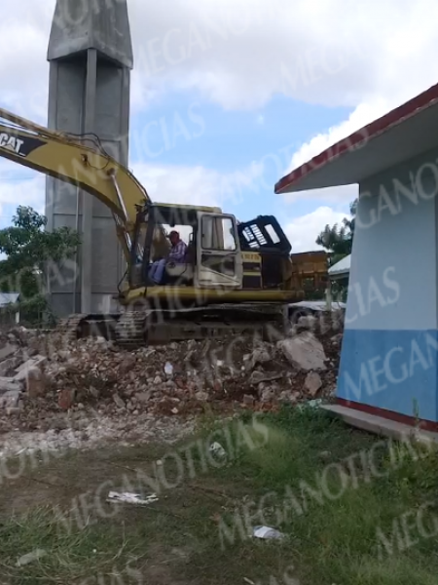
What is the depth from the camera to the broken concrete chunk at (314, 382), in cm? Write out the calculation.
Opposite edges: (312, 370), (312, 396)
True size across the line of sight ≈ 35.2 cm
Apparent size = 396 − 370 = 26 px
Focal length ≈ 690 px
Distance from the camera = focal length × true size / apparent size = 690 × 35.2 / 26 = 934.2 cm
